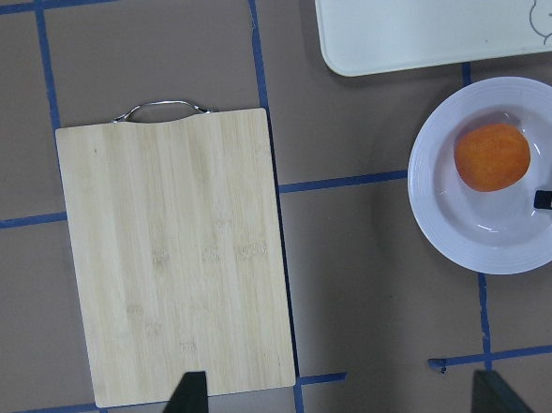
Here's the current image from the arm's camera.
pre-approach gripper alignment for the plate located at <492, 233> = 210 millimetres right / 9 millimetres up.
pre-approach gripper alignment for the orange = 185 millimetres right / 96 millimetres up.
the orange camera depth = 457 millimetres.
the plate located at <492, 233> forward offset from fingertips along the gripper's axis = 361 millimetres.
